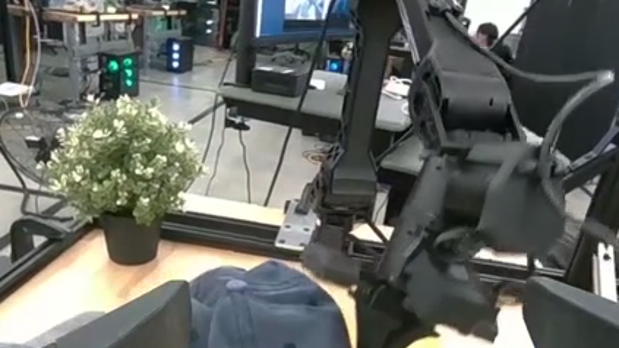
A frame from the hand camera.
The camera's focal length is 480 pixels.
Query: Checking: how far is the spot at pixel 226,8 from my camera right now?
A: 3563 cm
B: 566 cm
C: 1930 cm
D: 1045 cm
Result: B
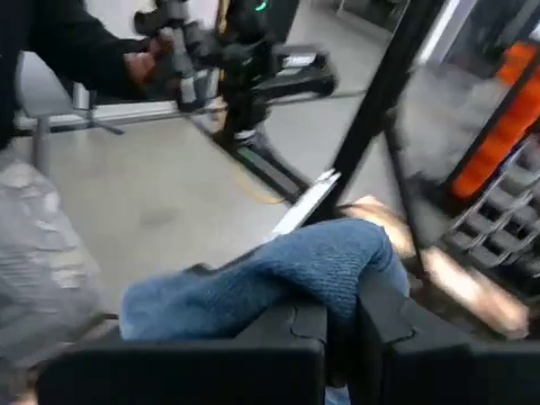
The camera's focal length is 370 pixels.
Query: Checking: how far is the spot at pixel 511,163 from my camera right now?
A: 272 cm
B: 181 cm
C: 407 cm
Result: B
